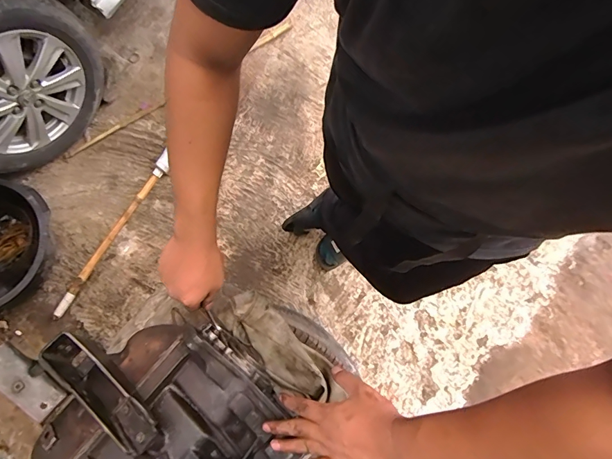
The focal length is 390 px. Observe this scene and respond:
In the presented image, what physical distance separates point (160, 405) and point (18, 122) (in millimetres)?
1073

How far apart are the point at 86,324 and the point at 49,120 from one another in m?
0.69

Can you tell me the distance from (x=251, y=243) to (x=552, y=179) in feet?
3.69

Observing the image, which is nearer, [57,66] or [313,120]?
[57,66]

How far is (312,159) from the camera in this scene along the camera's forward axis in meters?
1.40

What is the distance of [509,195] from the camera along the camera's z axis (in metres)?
0.30

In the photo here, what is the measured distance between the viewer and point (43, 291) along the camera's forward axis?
1230mm

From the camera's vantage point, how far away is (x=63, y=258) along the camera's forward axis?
1.26 meters

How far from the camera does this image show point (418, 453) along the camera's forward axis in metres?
0.37

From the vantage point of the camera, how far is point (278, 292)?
4.249ft

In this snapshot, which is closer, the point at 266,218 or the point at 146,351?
the point at 146,351

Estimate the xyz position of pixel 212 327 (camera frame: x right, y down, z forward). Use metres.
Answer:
(-0.143, 0.149, 0.583)

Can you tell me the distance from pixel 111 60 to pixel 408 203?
1307 mm

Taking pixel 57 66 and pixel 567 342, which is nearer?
pixel 57 66

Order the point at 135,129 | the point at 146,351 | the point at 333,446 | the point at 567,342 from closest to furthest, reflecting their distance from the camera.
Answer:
the point at 333,446, the point at 146,351, the point at 567,342, the point at 135,129

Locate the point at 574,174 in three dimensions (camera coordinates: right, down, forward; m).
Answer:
(0.151, -0.031, 0.239)

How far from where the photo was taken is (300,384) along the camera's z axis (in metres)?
0.69

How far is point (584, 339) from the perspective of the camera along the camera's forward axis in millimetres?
1271

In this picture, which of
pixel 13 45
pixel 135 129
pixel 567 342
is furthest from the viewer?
pixel 135 129

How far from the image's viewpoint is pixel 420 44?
23.0 centimetres

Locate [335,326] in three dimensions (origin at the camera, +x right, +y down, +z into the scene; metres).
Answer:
(0.091, 0.312, 1.271)

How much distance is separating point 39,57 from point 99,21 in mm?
517

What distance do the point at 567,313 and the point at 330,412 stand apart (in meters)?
1.10
